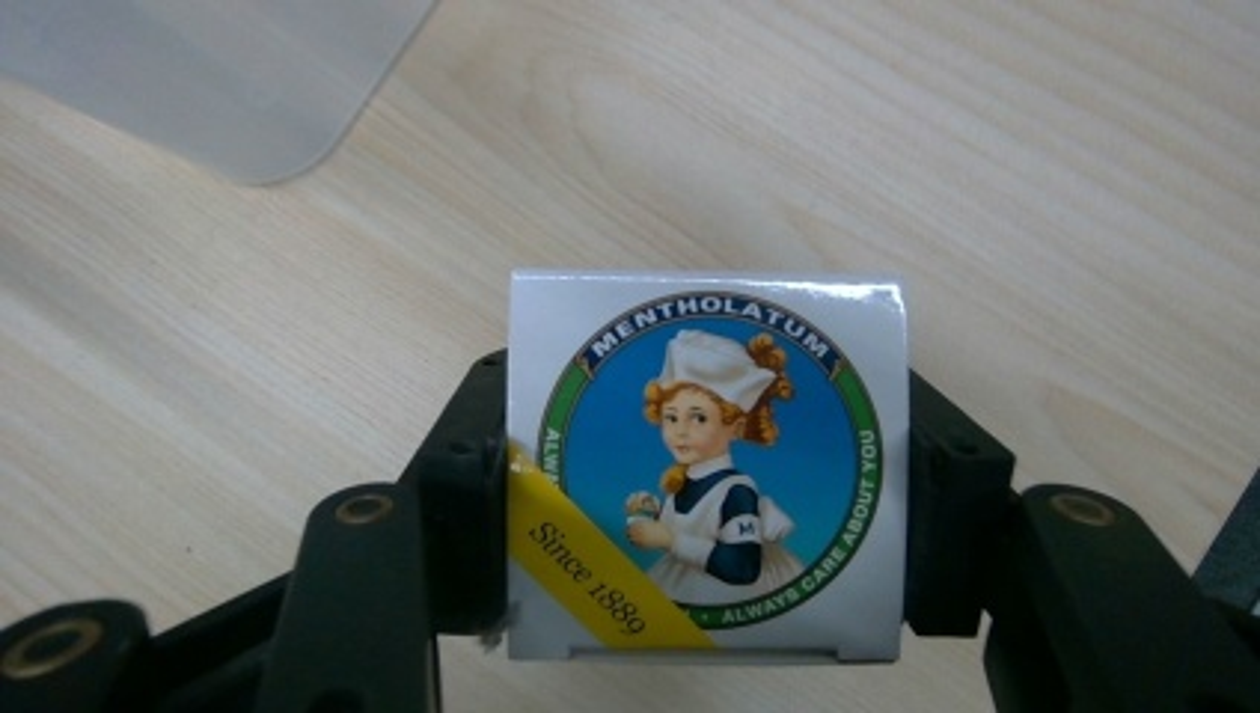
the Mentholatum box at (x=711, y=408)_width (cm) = 4.7
